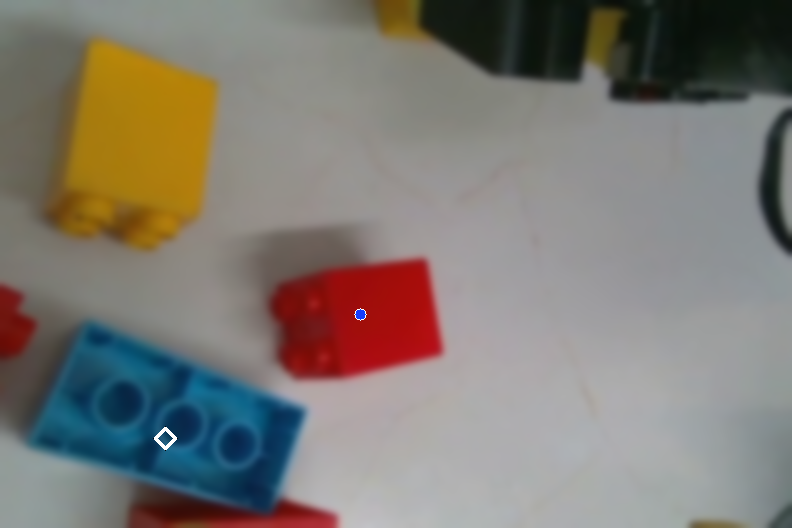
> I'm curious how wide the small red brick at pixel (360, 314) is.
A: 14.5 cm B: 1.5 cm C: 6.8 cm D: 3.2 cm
D
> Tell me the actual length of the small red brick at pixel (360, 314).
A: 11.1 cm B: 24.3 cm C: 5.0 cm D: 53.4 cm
C
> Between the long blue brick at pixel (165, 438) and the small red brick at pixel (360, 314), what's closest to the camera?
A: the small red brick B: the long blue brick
B
